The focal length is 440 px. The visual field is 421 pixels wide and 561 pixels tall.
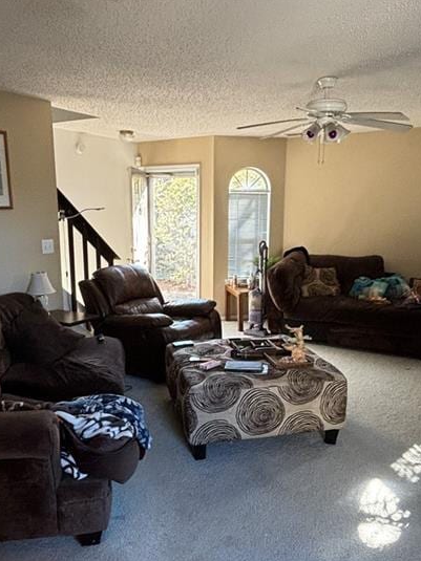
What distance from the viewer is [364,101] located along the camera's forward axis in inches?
155

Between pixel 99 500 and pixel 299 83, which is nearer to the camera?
pixel 99 500

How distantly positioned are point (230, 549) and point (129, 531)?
1.62ft

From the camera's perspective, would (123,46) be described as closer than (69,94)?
Yes

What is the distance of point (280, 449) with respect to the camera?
111 inches

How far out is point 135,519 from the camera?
214 centimetres

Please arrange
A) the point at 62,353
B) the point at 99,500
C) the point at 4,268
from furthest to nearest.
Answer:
the point at 4,268, the point at 62,353, the point at 99,500

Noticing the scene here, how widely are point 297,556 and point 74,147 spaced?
16.1 feet

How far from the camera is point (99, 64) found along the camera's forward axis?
9.36 ft

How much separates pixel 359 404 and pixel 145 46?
2.92 m

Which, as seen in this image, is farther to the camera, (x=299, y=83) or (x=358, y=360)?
(x=358, y=360)

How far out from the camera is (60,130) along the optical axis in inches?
203

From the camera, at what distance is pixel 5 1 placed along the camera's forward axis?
2.01 metres

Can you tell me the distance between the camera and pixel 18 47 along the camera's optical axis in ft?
8.45

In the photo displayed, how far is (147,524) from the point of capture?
210 cm

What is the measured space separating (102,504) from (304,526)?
0.99 metres

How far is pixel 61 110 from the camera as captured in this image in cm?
422

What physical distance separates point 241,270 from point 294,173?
4.88ft

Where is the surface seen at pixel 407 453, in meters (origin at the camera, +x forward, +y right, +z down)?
(2.77, 1.26, 1.11)

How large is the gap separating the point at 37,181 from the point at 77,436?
2643mm

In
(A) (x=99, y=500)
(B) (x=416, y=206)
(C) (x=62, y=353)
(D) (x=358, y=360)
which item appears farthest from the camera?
(B) (x=416, y=206)

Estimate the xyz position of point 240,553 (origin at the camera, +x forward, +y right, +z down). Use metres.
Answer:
(1.92, 0.14, 1.24)

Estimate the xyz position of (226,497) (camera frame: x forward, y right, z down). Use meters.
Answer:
(2.32, 0.09, 1.18)
